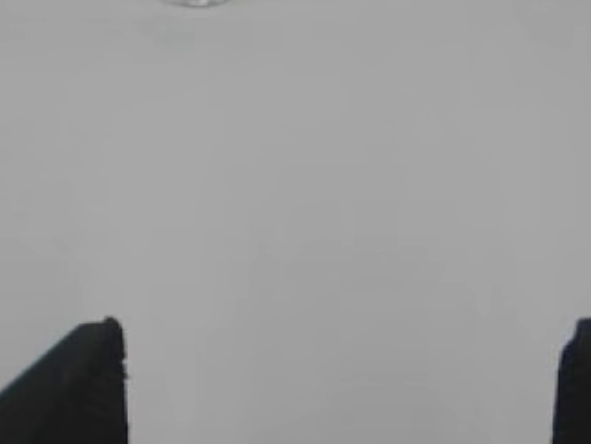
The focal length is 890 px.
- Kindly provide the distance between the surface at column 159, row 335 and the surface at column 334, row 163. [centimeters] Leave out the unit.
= 11.7
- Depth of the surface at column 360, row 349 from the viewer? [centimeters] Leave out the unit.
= 37.4
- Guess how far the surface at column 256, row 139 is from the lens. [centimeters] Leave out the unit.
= 43.9
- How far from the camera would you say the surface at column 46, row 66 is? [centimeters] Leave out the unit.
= 46.7
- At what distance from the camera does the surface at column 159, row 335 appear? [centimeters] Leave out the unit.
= 38.0
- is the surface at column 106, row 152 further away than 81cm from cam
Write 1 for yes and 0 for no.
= 0
